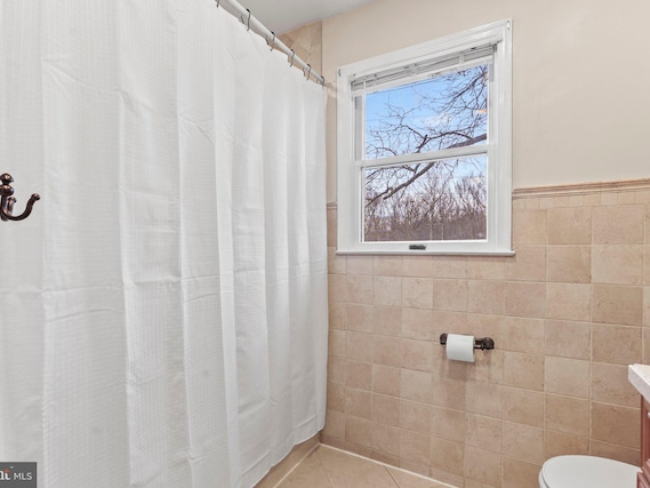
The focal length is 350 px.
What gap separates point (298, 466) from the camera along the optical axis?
1.88 metres

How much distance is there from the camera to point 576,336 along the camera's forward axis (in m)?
1.46

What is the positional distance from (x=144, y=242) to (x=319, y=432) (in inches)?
64.0

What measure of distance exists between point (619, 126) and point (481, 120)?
54 cm

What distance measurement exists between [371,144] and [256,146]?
80 centimetres

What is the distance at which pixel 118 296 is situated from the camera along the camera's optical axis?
97cm

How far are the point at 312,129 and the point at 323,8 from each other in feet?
2.34

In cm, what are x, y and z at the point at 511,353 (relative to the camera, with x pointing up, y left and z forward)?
(-49, -84, 158)

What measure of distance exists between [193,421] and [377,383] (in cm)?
104

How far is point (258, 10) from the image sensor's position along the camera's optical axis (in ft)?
6.56

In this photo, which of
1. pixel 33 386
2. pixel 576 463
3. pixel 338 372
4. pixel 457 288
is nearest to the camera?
pixel 33 386

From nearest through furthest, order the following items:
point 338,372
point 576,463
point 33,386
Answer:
point 33,386 → point 576,463 → point 338,372

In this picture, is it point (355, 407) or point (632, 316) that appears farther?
point (355, 407)

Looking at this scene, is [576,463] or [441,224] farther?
[441,224]

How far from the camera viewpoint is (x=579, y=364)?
4.77 feet

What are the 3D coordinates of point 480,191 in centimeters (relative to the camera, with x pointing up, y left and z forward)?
(26, -77, 173)

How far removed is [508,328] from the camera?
159 cm

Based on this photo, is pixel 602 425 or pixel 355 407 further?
pixel 355 407

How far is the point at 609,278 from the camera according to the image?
1.40 metres

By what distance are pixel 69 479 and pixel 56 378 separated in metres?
0.26

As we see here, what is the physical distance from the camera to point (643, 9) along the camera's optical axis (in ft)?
4.46

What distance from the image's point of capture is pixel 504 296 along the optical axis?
1.60 meters

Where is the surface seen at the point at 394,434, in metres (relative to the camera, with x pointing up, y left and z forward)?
(-1.01, -0.37, 1.85)
